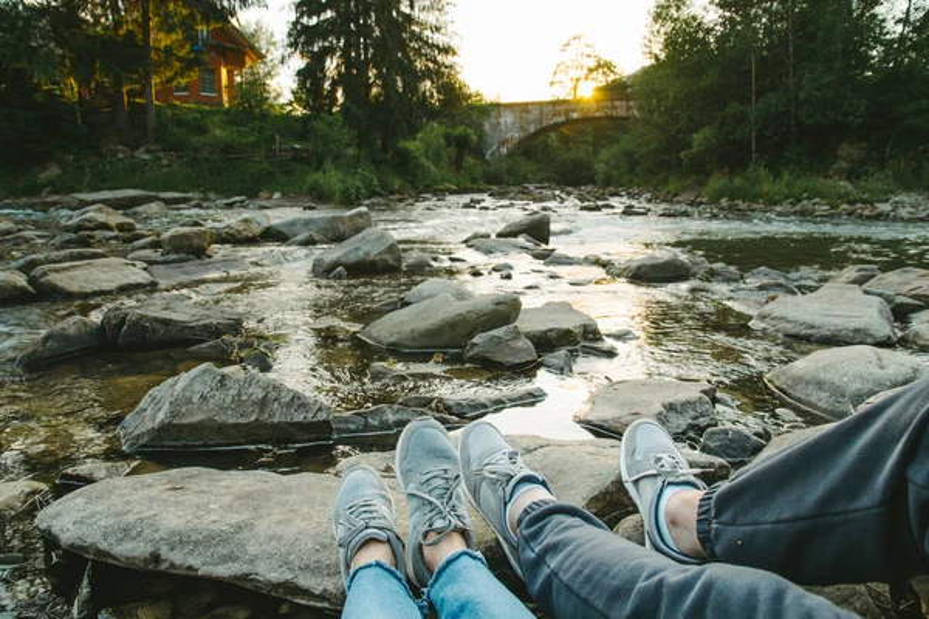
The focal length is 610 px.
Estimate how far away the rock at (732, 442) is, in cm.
252.5
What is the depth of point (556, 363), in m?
3.824
